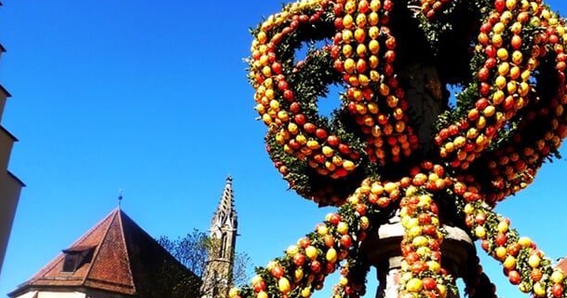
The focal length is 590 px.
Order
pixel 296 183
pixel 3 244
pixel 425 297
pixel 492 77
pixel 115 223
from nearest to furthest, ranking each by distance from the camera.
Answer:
pixel 425 297, pixel 492 77, pixel 296 183, pixel 3 244, pixel 115 223

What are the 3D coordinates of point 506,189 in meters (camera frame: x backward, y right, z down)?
(-5.25, 2.05, 0.37)

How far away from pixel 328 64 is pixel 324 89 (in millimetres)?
231

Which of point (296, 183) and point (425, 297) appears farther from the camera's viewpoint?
point (296, 183)

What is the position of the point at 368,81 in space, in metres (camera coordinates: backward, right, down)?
(-4.36, 0.63, -0.50)

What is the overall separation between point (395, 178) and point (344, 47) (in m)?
1.27

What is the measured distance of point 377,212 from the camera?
4.69m

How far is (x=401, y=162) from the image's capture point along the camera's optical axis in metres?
4.95

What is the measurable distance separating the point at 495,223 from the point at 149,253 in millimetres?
35343

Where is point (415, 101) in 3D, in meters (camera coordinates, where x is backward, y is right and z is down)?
(-5.22, 1.19, -0.42)

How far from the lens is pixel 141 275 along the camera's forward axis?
3452cm

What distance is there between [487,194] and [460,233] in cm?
79

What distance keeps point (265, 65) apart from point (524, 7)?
2.11m

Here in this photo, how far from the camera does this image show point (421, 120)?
16.8 feet

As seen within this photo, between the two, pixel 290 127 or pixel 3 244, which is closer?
pixel 290 127

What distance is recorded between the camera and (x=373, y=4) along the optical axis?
434 centimetres

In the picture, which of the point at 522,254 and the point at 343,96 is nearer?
the point at 522,254

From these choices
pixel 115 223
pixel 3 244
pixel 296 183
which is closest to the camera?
pixel 296 183

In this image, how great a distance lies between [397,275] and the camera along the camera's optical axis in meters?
4.63

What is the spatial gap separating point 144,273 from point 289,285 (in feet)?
107

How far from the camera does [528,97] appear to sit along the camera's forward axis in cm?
478

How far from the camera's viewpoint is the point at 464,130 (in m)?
4.61

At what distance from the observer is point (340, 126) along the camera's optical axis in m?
5.19
